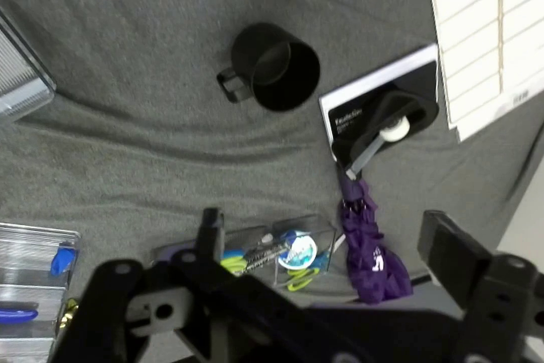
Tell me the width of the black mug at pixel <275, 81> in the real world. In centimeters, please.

11.2 centimeters wide.

